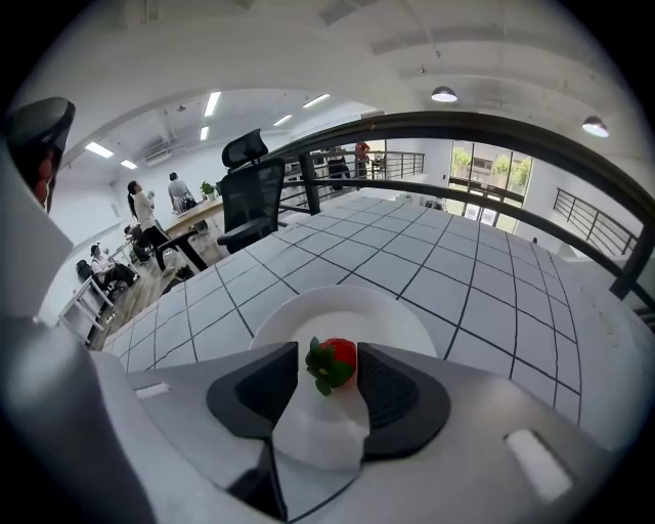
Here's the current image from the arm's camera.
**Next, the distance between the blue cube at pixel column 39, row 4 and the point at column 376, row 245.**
No blue cube in this image.

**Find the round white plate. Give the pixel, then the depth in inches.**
column 381, row 304, 5.6 inches

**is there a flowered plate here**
No.

